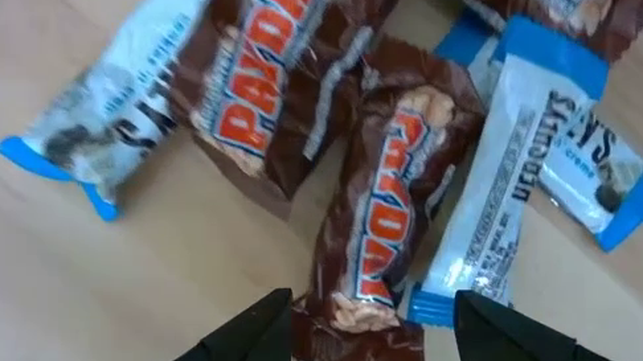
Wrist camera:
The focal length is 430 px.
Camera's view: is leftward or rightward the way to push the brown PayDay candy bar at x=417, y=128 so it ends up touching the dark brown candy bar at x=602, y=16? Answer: rightward
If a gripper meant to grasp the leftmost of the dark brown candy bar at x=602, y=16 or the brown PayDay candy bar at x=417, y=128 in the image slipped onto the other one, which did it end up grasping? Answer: the dark brown candy bar
